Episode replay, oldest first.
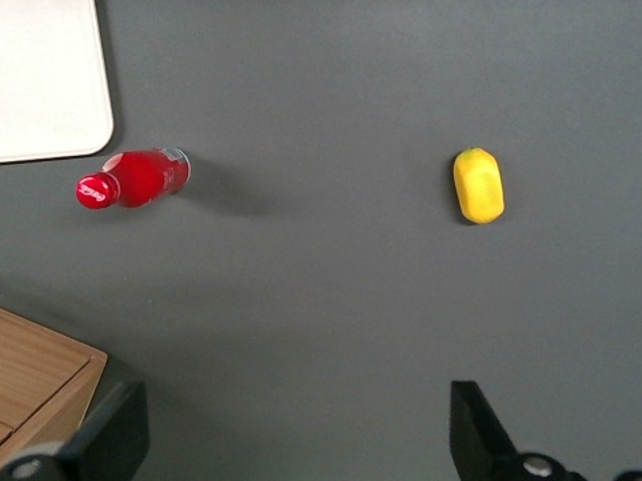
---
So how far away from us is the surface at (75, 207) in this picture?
Close to 58.0 centimetres.
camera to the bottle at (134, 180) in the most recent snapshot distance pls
Looks like 44.3 centimetres.
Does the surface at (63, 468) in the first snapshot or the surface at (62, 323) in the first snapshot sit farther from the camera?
The surface at (62, 323) in the first snapshot is further.
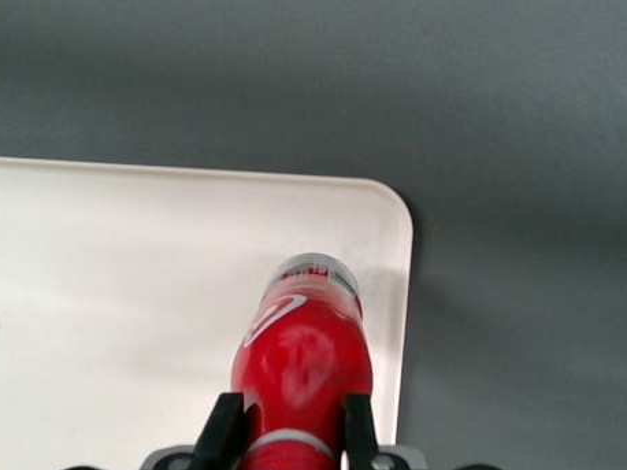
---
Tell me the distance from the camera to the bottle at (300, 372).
Maybe 15.4 centimetres.
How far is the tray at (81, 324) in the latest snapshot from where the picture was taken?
Its depth is about 39.4 centimetres.
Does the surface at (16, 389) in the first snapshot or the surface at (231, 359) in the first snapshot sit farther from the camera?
The surface at (231, 359) in the first snapshot is farther.
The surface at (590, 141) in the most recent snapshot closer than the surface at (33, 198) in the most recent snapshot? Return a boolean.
true
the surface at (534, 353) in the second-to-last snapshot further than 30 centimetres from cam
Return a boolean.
true
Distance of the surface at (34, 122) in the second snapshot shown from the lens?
I'd estimate 39.6 centimetres.
